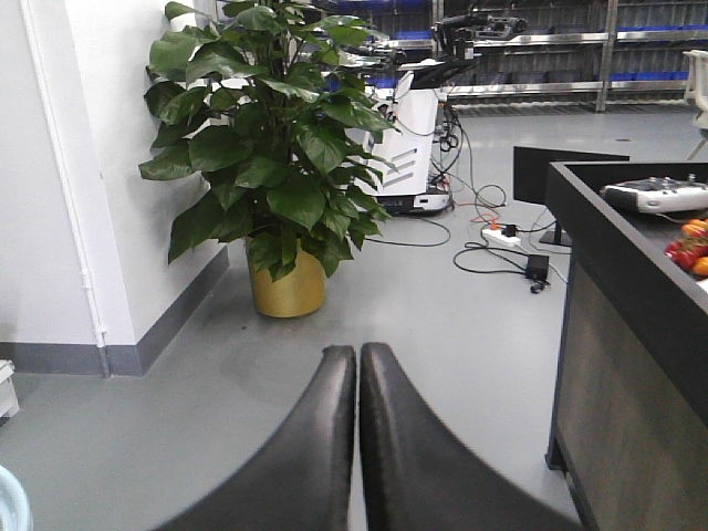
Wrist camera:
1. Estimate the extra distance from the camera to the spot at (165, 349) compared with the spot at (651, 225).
About 0.95 m further away.
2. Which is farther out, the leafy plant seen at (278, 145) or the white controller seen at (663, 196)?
Looks like the leafy plant.
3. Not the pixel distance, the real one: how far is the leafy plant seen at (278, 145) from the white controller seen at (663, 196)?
Straight line: 1.19 m.
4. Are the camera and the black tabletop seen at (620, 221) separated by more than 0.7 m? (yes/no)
Yes.
